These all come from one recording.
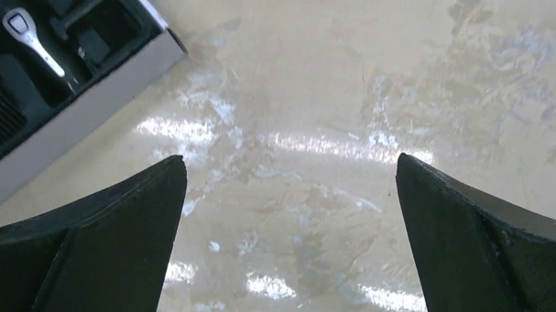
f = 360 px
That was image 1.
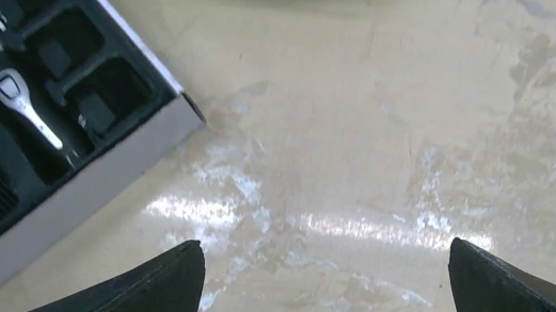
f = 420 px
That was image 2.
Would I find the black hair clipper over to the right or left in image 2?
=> left
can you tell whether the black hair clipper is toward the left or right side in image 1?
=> left
